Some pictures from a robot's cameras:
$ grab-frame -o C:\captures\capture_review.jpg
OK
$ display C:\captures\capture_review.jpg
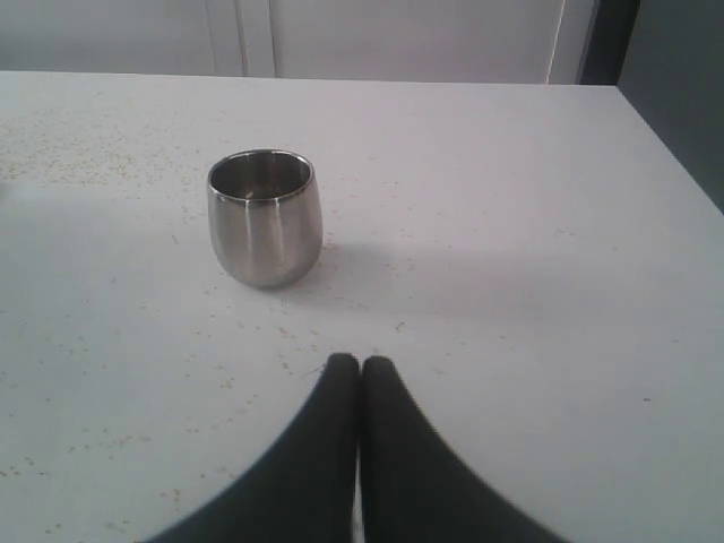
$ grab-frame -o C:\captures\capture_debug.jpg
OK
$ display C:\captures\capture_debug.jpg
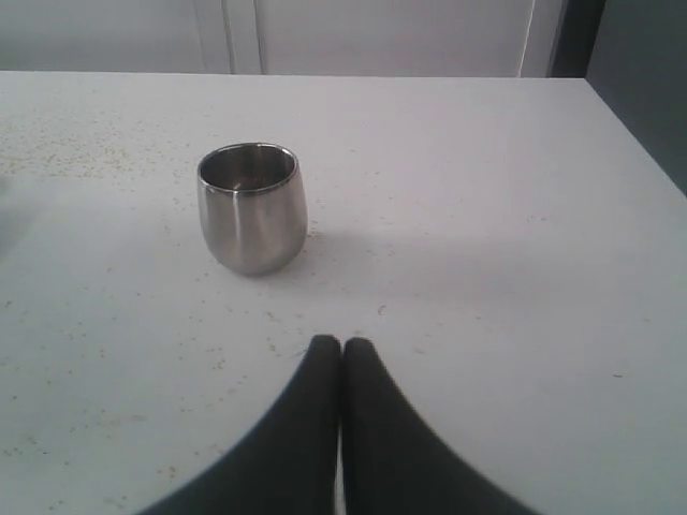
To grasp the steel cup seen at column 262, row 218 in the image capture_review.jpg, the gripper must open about 7 cm.
